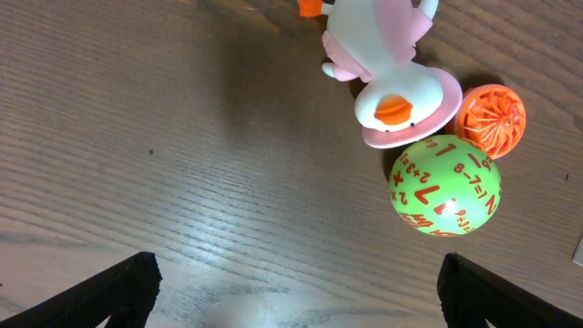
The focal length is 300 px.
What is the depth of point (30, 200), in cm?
20.3
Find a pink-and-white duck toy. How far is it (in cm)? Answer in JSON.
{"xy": [410, 98], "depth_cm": 16.7}
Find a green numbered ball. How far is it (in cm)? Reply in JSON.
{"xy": [444, 181], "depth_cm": 16.6}
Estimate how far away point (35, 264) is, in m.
0.211
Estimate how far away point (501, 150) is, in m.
0.204
